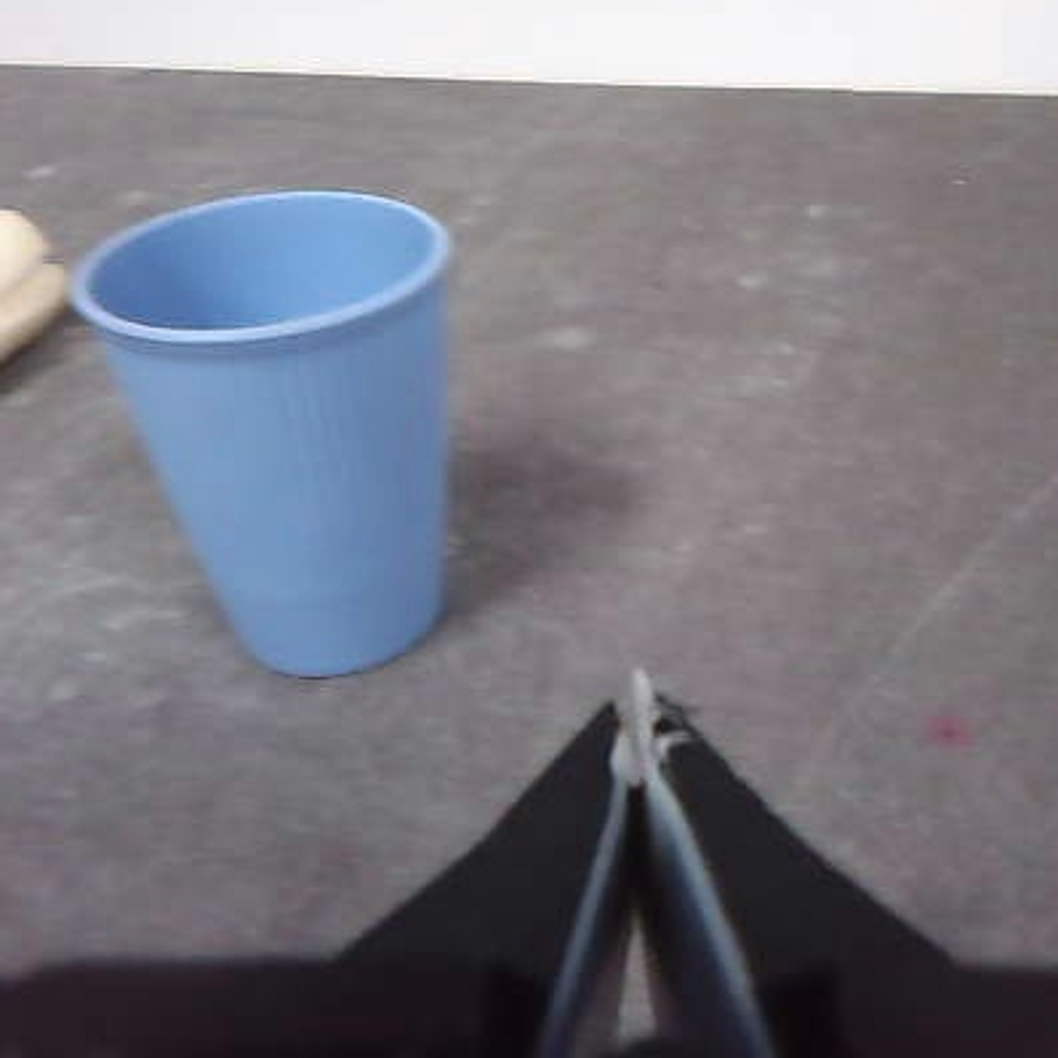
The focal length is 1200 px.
Determine whether the cup is narrower than 100 mm. -> yep
Check the length of the cup. Report lengths in mm. -> I make the cup about 119 mm.
distance from camera to the cup, in mm? -> Depth: 256 mm.
